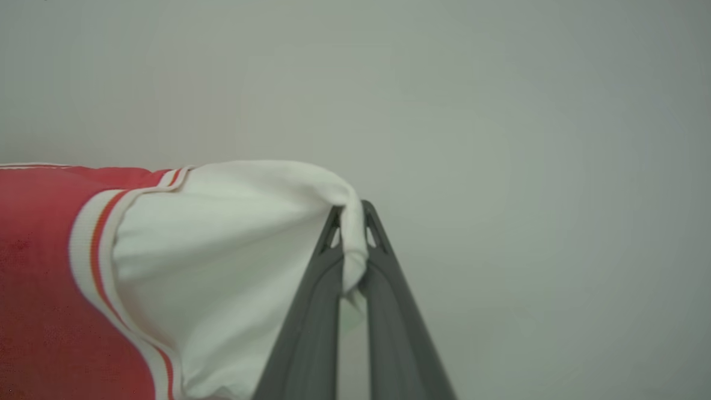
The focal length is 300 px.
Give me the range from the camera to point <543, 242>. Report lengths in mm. Close to 326 mm.
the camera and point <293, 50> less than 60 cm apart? yes
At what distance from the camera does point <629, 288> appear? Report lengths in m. Close to 0.329 m.
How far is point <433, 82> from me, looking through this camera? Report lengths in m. About 0.290 m.
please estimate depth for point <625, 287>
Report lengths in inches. The camera is 13.0 in from point <625, 287>.
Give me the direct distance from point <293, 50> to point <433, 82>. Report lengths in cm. Around 14.0 cm.
